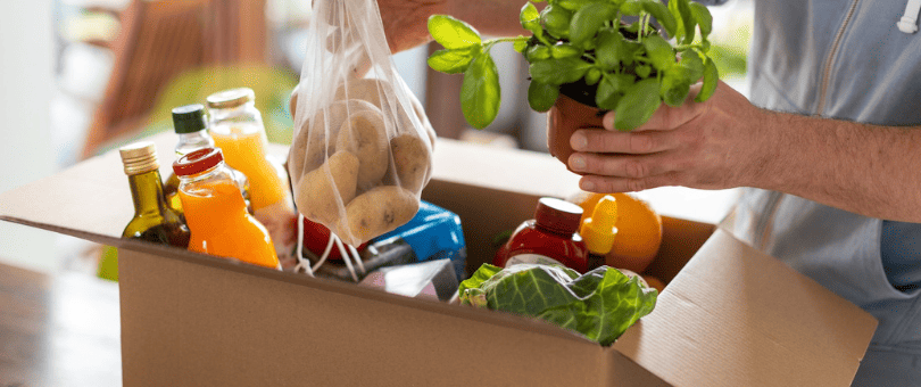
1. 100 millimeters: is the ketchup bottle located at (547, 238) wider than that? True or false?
false
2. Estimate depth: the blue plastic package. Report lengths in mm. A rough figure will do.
approx. 1012 millimeters
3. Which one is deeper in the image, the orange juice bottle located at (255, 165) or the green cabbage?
the orange juice bottle
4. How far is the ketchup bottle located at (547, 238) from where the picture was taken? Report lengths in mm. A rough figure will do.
approx. 897 millimeters
